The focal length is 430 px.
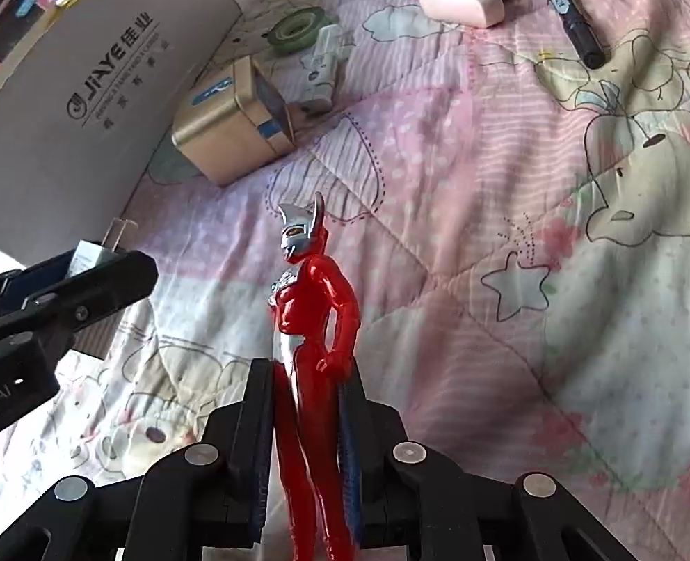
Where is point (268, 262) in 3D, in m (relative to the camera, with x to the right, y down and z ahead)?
(-0.035, -0.008, 0.196)

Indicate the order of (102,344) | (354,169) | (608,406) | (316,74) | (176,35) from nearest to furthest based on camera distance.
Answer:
(608,406) < (102,344) < (354,169) < (316,74) < (176,35)

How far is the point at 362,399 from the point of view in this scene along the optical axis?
10.1 centimetres

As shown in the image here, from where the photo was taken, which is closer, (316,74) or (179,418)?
(179,418)

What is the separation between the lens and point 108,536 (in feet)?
0.20

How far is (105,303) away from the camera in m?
0.13

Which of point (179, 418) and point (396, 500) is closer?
point (396, 500)

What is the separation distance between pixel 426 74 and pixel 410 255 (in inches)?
4.31

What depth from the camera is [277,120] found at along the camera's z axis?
0.672ft

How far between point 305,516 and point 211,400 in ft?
0.27

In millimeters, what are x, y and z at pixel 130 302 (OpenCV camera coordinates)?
(-79, 9, 144)

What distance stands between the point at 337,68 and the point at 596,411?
0.23 m

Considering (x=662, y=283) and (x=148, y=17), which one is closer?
(x=662, y=283)

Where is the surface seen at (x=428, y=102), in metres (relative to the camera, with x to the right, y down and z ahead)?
(0.043, -0.088, 0.198)

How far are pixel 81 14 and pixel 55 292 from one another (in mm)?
215

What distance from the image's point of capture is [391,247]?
17.4 centimetres

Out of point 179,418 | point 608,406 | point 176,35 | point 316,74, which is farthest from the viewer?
point 176,35

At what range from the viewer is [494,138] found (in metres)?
0.18

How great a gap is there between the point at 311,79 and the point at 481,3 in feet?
0.36

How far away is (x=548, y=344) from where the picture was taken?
0.13 meters

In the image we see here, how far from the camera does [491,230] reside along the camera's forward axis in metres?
0.16

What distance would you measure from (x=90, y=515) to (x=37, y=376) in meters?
0.04

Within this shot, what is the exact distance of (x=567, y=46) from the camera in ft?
0.59
